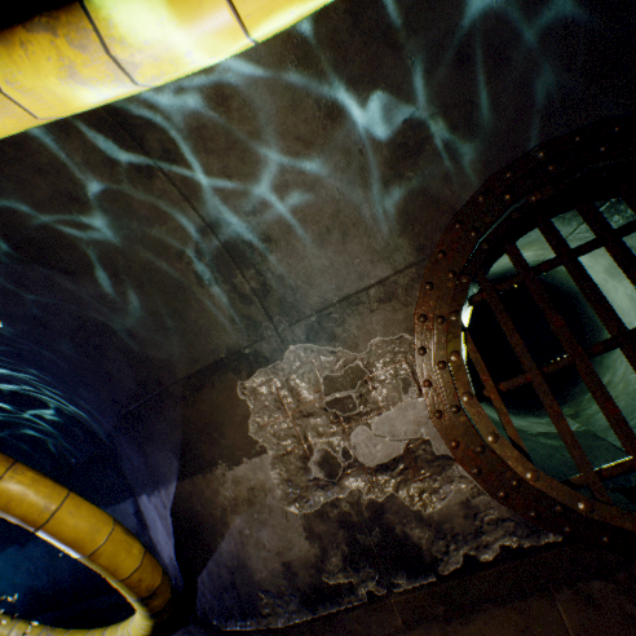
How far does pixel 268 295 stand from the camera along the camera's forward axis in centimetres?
368

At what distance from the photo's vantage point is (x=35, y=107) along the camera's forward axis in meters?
1.90

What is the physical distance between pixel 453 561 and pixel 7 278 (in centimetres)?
445

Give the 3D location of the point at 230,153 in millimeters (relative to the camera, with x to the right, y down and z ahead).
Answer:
(-610, -1160, 3132)

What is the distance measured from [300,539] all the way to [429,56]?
13.0ft

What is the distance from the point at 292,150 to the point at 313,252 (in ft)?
2.55

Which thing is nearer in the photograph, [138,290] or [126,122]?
[126,122]

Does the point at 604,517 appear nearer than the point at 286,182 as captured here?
Yes

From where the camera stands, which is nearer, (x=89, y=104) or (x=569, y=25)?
(x=89, y=104)

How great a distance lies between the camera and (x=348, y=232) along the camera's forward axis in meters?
3.42

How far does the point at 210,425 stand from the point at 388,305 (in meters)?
2.05

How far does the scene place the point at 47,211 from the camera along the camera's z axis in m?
3.26

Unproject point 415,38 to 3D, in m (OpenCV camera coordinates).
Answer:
(0.64, -1.77, 2.77)

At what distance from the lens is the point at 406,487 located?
3.42 metres

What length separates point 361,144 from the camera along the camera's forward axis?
3134mm

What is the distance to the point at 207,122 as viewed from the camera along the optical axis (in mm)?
2974

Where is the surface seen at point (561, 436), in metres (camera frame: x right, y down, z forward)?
(1.57, 0.76, 2.49)

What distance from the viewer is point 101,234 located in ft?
11.3

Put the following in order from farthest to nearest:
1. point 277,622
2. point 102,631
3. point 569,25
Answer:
1. point 102,631
2. point 277,622
3. point 569,25

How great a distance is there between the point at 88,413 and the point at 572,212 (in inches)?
267

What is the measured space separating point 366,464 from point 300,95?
2.90 metres

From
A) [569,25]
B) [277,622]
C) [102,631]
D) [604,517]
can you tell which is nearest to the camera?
[604,517]

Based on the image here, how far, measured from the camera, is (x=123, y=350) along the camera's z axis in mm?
4118
